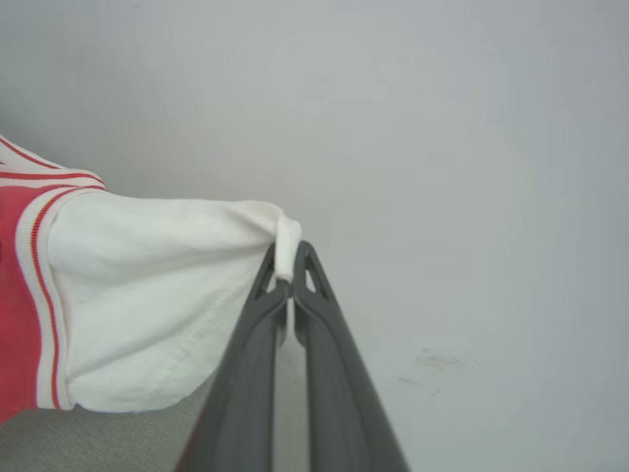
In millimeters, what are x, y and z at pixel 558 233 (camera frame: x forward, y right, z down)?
(432, 312, -3)

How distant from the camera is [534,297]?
19.34 inches

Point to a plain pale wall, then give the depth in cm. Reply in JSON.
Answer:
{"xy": [457, 164], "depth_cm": 41.2}

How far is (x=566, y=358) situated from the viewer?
0.542 m

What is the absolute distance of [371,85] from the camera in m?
0.382

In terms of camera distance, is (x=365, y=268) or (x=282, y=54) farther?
(x=365, y=268)

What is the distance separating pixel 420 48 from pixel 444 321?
1.350 feet

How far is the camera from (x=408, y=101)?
0.383 metres

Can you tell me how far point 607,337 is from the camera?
502 mm

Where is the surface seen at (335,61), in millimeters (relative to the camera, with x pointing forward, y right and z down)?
(375, 24, -204)

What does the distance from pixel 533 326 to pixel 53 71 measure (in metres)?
0.844

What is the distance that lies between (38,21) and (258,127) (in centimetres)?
36.3

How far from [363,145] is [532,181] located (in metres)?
0.206

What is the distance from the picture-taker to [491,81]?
35.6cm

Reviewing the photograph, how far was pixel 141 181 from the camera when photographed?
52.5 centimetres

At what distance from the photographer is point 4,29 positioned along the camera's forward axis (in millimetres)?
428

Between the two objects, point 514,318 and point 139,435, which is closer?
point 139,435

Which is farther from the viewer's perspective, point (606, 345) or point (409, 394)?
point (409, 394)
